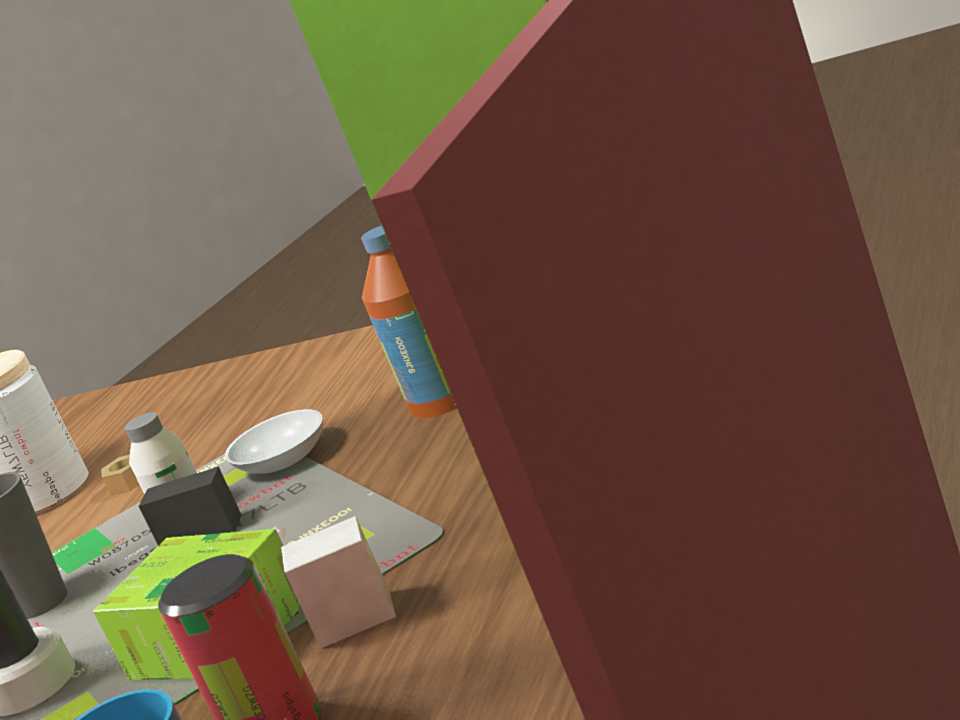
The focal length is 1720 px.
Measure the bowl at pixel (276,442) to the block at pixel (190,506), straight line. Answer in feet. about 0.5 ft
How far from the camera would you say the block at pixel (190,506) is (feet)? about 4.7 ft
How far away does the bowl at pixel (276,442) sit from the point where this was shot (feet)? about 5.2 ft
Depth of the spot at (233,562) from the viewer (feet)? about 3.6 ft
